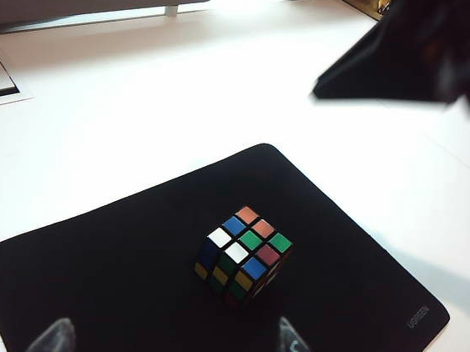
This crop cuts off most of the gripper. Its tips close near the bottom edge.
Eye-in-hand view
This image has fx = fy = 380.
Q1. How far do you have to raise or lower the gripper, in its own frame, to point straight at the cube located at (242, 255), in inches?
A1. down by 4.9 in

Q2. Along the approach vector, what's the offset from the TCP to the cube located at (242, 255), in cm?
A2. 17.9 cm

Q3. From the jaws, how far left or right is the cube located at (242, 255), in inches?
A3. right by 1.3 in

